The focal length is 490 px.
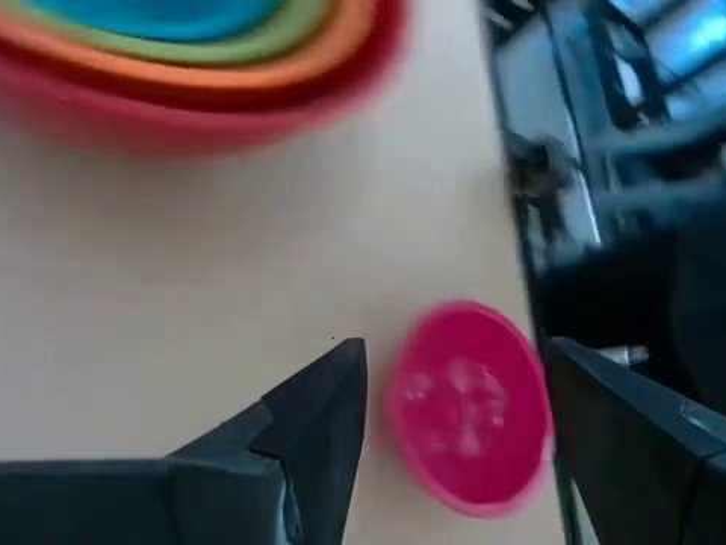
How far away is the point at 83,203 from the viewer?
24.6 centimetres

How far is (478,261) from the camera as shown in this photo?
1.286 ft

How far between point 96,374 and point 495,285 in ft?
0.927

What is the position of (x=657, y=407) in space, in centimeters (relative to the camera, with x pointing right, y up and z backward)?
(4.3, -2.0, -6.8)

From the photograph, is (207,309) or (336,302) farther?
(336,302)

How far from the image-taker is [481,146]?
44.2cm

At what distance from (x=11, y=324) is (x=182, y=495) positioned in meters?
0.221

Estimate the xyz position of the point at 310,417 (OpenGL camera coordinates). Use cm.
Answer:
(-0.7, -2.1, -7.0)

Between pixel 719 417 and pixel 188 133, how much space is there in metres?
0.188

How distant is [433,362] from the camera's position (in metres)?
0.306

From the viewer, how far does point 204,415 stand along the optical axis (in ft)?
0.803

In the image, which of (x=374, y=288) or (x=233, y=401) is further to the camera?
(x=374, y=288)

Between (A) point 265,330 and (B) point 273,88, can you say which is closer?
(B) point 273,88

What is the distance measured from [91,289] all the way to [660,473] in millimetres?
239

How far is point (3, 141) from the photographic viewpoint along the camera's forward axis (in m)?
0.240

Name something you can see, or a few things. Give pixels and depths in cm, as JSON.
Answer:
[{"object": "small bowl", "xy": [469, 417], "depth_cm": 30.3}]

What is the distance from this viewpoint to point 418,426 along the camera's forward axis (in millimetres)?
292

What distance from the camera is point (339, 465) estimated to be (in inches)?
3.26
